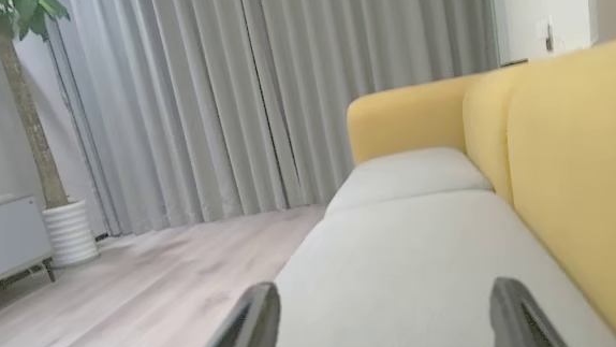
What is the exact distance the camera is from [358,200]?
1674mm

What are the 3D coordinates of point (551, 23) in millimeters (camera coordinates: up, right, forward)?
(570, 919, 1994)

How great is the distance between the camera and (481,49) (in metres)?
3.433

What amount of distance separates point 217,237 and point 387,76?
1.511m

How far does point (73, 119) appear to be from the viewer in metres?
4.013

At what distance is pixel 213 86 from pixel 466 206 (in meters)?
2.797

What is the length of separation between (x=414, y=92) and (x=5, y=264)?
2.182m

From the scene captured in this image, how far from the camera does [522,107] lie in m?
1.249

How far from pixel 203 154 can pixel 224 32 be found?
816 millimetres

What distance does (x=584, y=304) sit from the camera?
648 mm

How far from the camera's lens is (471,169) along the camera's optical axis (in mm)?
1889

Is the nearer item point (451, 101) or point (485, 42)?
point (451, 101)

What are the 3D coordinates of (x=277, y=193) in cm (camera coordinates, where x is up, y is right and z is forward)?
(-14.9, -20.7, 379.9)

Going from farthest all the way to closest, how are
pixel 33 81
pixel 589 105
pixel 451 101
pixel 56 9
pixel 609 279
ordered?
pixel 33 81 > pixel 56 9 > pixel 451 101 > pixel 589 105 > pixel 609 279

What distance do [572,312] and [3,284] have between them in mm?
3330

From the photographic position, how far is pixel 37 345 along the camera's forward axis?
2.023 m

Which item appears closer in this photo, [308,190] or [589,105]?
[589,105]

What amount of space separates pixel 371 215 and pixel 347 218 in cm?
7.8

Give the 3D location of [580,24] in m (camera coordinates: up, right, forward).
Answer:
(0.473, 0.857, 1.648)

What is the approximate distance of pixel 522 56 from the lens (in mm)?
2596

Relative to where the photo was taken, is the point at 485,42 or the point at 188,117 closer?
the point at 485,42

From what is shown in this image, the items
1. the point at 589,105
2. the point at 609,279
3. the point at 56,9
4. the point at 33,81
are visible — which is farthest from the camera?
the point at 33,81

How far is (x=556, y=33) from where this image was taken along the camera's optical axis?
1950mm
